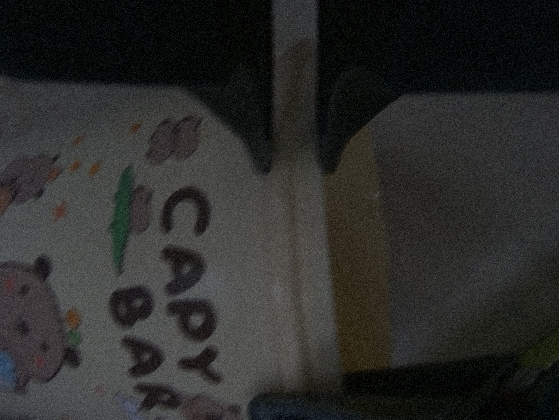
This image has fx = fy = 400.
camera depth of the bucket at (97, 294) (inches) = 6.8
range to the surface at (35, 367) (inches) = 7.9
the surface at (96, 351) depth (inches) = 7.1
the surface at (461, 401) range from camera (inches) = 3.8
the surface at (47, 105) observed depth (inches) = 17.3
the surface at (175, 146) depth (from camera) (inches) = 6.7
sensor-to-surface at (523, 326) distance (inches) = 12.6
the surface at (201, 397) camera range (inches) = 6.6
